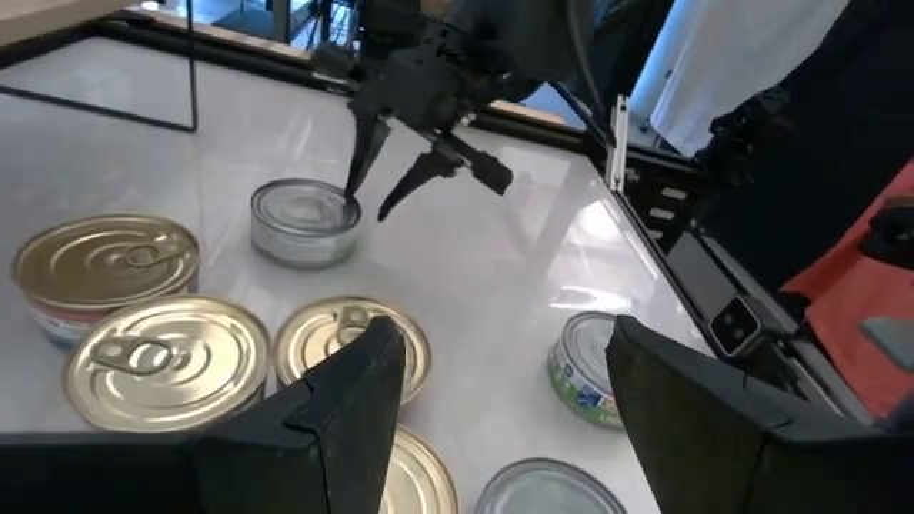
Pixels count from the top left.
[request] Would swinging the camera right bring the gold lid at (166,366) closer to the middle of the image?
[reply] no
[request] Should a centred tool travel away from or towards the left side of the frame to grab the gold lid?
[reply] towards
